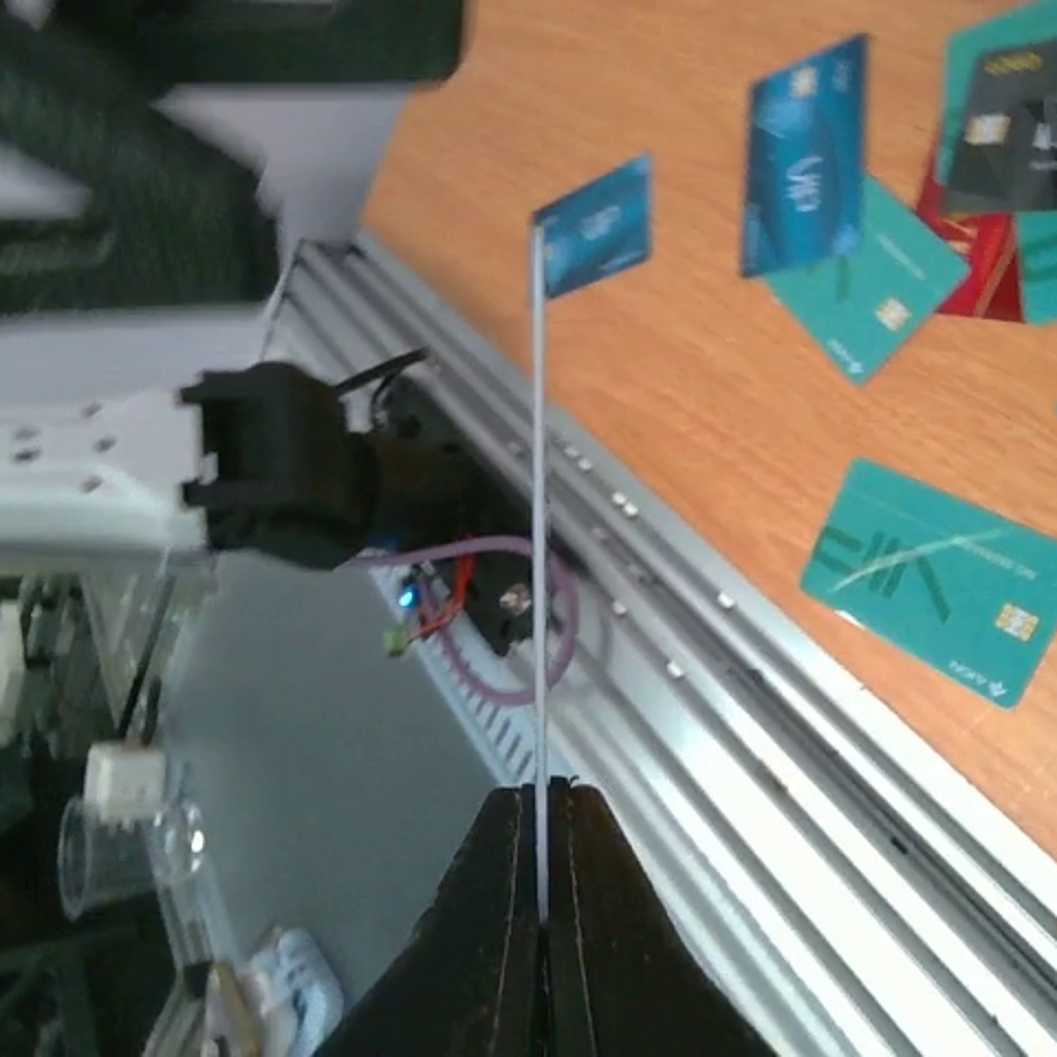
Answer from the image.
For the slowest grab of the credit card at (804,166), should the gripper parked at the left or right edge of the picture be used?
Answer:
Left.
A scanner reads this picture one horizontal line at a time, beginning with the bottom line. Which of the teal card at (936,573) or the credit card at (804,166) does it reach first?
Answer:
The teal card.
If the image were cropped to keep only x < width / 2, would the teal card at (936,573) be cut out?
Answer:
Yes.
